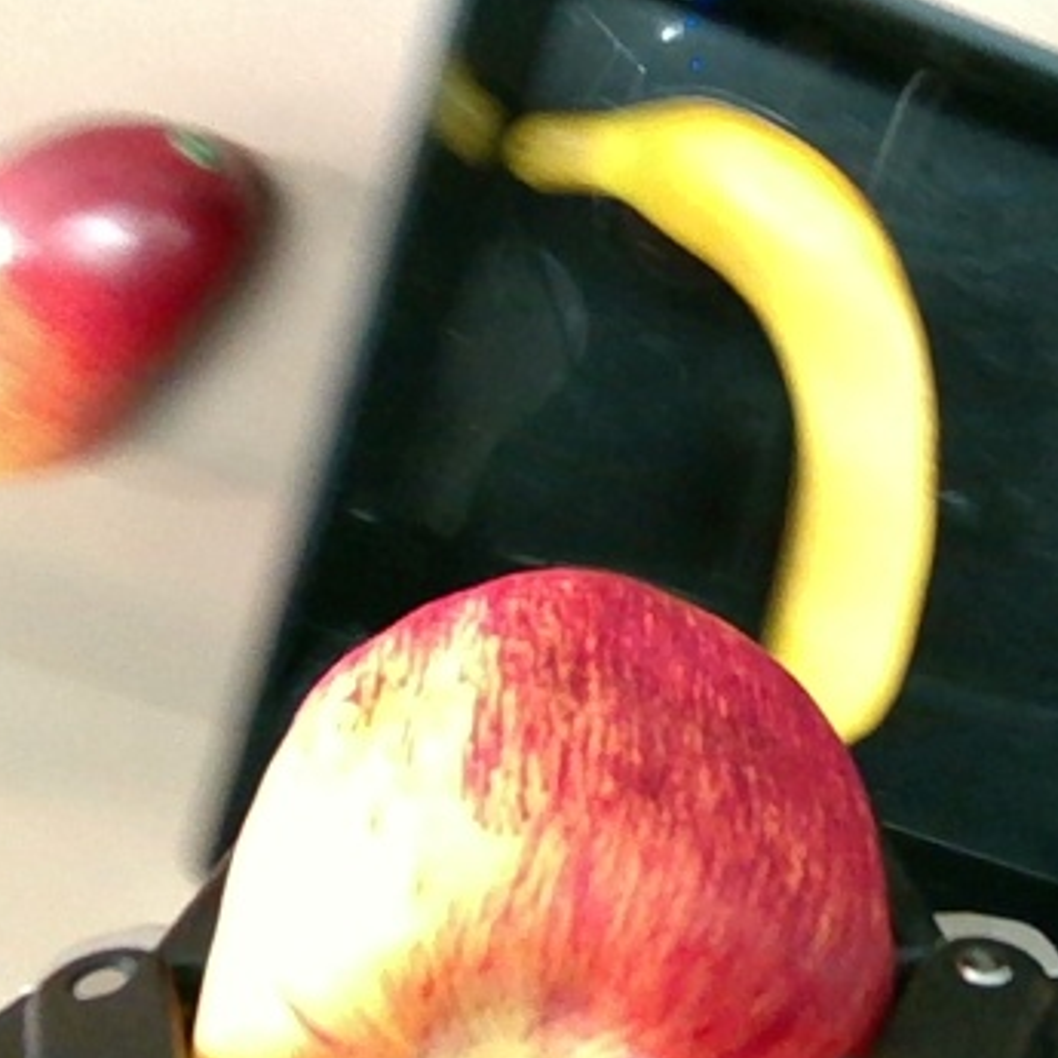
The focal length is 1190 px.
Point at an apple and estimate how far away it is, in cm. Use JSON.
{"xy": [559, 857], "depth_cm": 9.7}
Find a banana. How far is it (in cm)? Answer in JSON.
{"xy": [743, 194], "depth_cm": 27.5}
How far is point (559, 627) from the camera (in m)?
0.12
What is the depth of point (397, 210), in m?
0.23
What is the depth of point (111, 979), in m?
0.11
